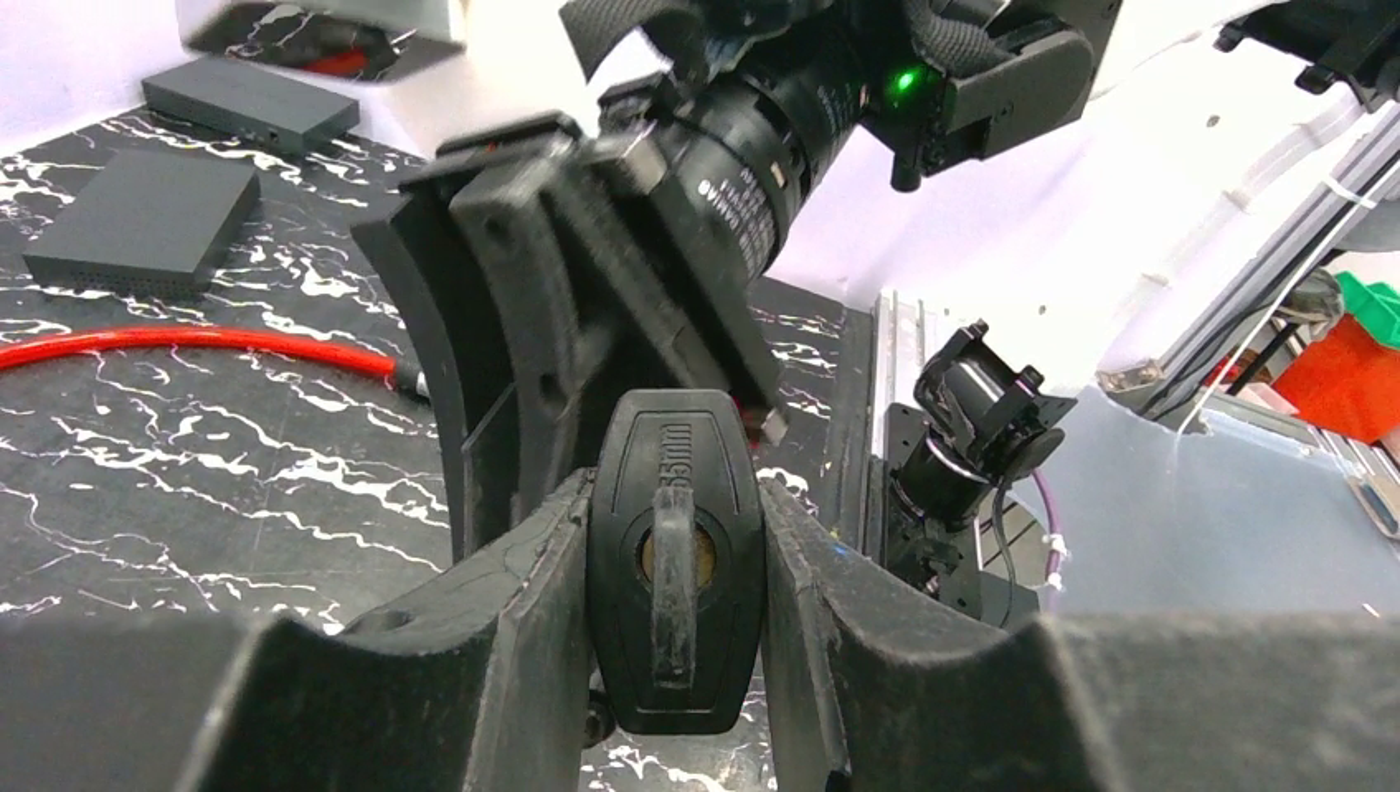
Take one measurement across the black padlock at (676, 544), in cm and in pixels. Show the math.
Physical size ≈ 5.6 cm
Endpoints: (676, 390), (676, 733)
Apparent size = 733 - 390 = 343 px
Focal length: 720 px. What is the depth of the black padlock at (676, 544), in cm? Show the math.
Depth = focal length * physical size / apparent size = 720 * 5.6 / 343 = 11.8 cm
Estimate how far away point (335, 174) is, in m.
0.671
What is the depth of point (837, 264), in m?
0.749
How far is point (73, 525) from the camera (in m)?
0.370
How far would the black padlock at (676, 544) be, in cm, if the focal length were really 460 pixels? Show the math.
Depth = focal length * physical size / apparent size = 460 * 5.6 / 343 = 7.5 cm
